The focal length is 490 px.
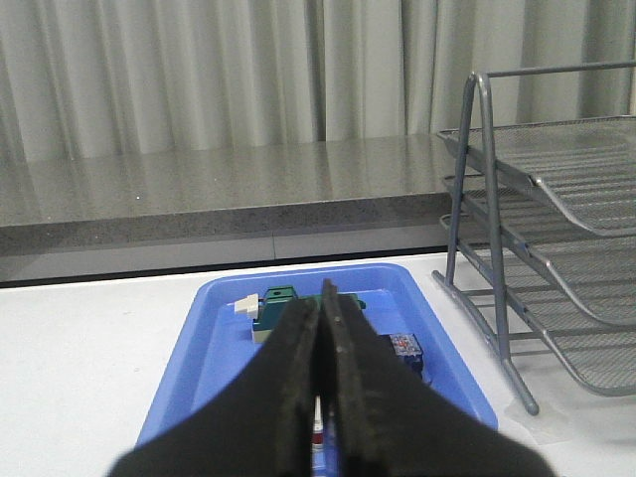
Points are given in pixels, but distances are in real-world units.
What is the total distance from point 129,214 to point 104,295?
122 millimetres

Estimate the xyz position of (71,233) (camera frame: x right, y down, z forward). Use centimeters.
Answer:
(-35.7, 2.4, 70.8)

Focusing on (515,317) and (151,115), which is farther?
(151,115)

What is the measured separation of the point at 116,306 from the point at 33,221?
201 millimetres

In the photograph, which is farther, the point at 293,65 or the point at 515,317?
the point at 293,65

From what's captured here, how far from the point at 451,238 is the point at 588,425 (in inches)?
9.70

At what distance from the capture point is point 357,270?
629mm

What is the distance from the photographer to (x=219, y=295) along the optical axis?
0.613 m

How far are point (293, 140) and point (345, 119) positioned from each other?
0.153 metres

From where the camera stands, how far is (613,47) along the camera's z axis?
4.191ft

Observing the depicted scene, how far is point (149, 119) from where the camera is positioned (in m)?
1.304

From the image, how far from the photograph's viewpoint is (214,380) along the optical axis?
1.547 feet

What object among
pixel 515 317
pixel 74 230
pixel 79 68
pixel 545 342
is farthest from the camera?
pixel 79 68

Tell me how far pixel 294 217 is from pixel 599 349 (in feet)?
1.359

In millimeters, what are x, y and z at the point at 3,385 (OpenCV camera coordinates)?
(-318, 170, 495)

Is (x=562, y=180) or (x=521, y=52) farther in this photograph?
(x=521, y=52)

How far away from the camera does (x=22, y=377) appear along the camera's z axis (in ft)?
1.660

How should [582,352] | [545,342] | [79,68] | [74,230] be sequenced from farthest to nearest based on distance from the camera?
[79,68] > [74,230] > [582,352] > [545,342]

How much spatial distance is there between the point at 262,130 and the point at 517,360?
0.983 metres

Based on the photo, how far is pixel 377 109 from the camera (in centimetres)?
130.8

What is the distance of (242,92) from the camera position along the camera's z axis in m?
1.297

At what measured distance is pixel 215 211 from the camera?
71.1cm

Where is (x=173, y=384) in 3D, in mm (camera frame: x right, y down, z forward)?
(-128, 148, 432)
